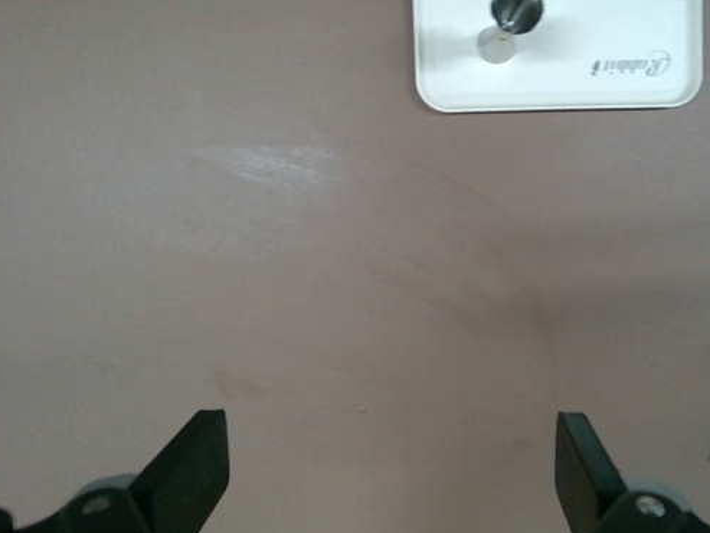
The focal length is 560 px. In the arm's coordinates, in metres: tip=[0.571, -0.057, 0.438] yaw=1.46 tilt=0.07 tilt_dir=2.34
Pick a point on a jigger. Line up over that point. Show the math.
Jigger: pixel (510, 9)
Where the gripper would land: (399, 279)
Gap right in the picture: about 0.101 m
Gap up in the picture: about 0.244 m
Picture right, in the arm's axes = (cos(yaw), sin(yaw)) = (cos(1.46), sin(1.46)) = (0.111, 0.994)
Picture up, in the arm's axes = (-sin(yaw), cos(yaw)) = (-0.994, 0.111)
Move = gap right * picture right + gap up * picture up = 0.101 * (0.111, 0.994) + 0.244 * (-0.994, 0.111) = (-0.231, 0.127) m
Goal = tip + move = (0.571, -0.057) + (-0.231, 0.127) = (0.340, 0.070) m
Distance to move = sqrt((-0.231)^2 + 0.127^2) = 0.264 m
Already lined up (within 0.02 m)? 0.264 >= 0.02, so no
